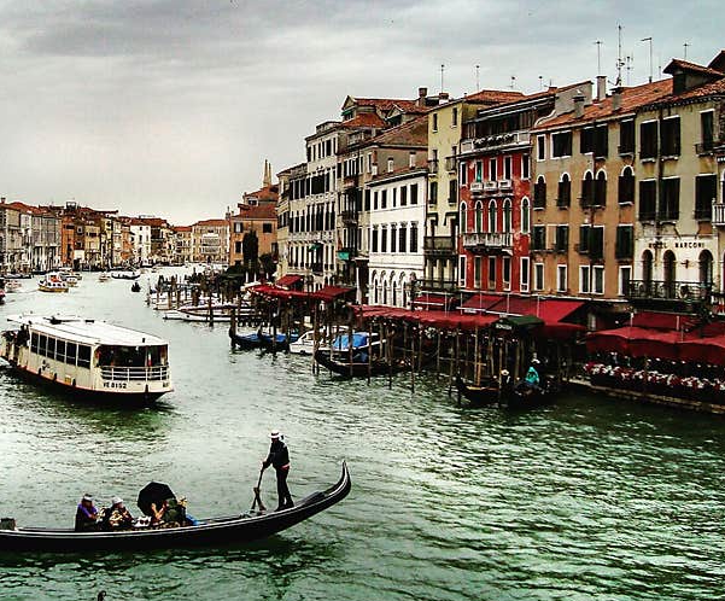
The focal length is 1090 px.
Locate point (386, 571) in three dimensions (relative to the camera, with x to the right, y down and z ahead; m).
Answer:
(0.33, 3.66, 14.78)

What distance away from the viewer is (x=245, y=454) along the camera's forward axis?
22924mm

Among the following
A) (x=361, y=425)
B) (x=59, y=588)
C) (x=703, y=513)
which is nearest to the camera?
(x=59, y=588)

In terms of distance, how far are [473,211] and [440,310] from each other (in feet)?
13.5

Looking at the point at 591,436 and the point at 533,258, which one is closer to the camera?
the point at 591,436

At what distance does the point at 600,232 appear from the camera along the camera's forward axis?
3494 centimetres

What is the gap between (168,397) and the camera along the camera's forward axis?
102 ft

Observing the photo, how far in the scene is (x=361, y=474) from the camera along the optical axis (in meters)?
20.7

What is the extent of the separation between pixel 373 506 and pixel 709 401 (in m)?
12.7

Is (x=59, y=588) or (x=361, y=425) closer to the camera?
(x=59, y=588)

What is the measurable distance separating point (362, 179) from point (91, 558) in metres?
42.1

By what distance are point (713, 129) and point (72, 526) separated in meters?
21.3

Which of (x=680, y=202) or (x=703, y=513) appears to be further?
(x=680, y=202)

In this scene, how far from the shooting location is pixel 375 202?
53497 millimetres

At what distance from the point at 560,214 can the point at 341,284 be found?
22.7m

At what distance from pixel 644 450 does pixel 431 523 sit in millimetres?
7627

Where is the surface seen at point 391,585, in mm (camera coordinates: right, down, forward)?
(375, 3704, 14185)

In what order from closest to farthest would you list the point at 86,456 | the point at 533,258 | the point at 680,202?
the point at 86,456, the point at 680,202, the point at 533,258

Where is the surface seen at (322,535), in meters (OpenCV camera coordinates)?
(-0.60, 3.53, 16.39)

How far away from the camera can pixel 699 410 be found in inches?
1096

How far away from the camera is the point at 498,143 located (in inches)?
1619

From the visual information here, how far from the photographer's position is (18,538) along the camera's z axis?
46.6 feet

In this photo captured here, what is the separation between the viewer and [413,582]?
14359 millimetres
